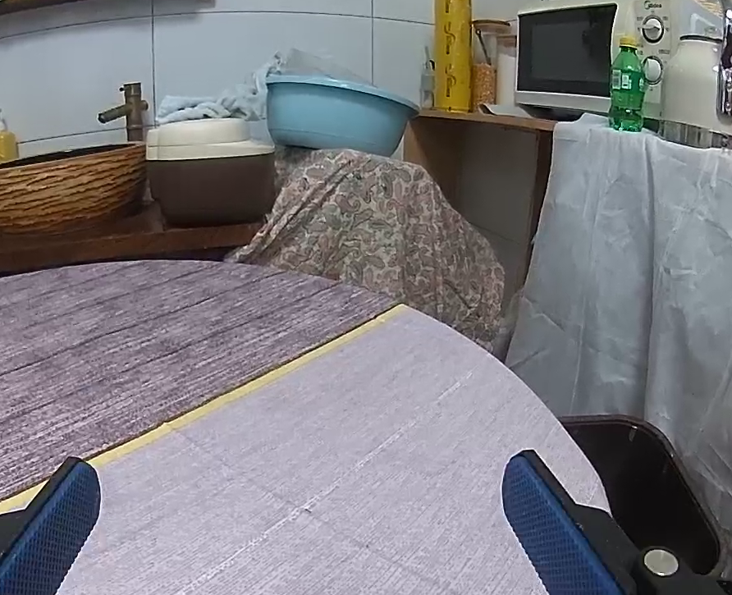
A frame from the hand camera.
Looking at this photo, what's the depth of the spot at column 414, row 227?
99.6 cm
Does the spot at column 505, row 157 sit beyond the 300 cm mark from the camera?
No
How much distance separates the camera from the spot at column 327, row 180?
90.4 cm
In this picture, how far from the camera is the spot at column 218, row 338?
44.5 cm
